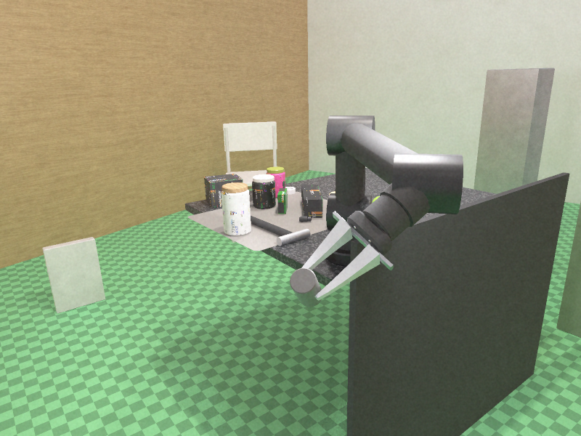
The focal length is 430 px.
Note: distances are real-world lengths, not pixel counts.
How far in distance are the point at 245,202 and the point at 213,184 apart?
1.138 feet

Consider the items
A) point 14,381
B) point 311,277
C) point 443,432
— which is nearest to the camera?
point 311,277

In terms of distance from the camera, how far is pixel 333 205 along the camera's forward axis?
3.593 ft

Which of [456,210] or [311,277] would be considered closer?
[311,277]

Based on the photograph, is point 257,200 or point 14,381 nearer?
point 257,200

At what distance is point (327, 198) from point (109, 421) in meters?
1.172

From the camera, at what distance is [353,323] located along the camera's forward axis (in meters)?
0.998

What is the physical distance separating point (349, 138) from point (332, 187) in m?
0.922

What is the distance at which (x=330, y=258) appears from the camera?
1.129m

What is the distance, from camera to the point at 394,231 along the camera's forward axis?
68.6cm

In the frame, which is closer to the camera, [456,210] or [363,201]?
[456,210]

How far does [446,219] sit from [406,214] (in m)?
0.484

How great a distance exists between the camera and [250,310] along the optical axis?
91.33 inches

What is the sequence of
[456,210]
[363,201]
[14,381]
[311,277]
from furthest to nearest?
[14,381] → [363,201] → [456,210] → [311,277]

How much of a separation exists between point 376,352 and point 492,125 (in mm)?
1768

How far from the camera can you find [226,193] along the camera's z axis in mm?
1304

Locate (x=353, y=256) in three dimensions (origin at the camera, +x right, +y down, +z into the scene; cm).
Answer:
(13.8, 8.4, 95.1)

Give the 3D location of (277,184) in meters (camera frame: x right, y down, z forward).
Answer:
(-0.054, -0.133, 1.732)

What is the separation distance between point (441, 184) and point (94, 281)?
2.222 m

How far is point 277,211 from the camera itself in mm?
1585

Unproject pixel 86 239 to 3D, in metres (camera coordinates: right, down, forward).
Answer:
(-1.113, 0.117, 2.350)

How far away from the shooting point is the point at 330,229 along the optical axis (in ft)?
3.685

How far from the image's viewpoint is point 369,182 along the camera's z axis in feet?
6.459
